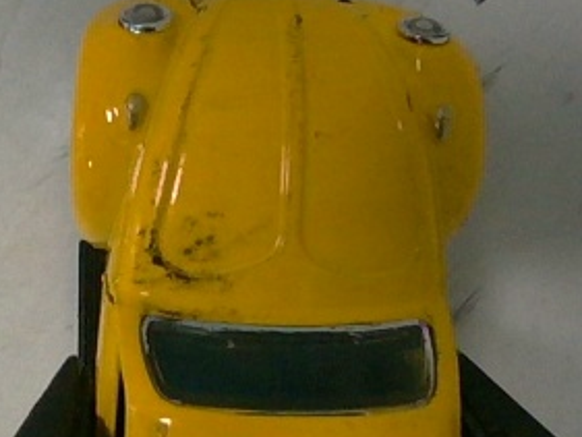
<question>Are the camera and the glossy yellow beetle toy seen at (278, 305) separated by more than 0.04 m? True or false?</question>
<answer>true</answer>
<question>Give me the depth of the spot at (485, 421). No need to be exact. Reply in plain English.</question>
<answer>The distance from the camera to the spot at (485, 421) is 0.08 m.</answer>
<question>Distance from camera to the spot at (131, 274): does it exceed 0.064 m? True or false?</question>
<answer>true</answer>
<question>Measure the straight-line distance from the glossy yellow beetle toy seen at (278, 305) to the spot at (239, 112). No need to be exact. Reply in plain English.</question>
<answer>The direct distance between the glossy yellow beetle toy seen at (278, 305) and the spot at (239, 112) works out to 0.02 m.</answer>
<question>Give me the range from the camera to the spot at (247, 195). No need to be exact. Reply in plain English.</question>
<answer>The distance from the camera to the spot at (247, 195) is 0.08 m.</answer>
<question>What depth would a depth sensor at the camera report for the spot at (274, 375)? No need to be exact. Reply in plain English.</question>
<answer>The spot at (274, 375) is at a depth of 0.08 m.</answer>
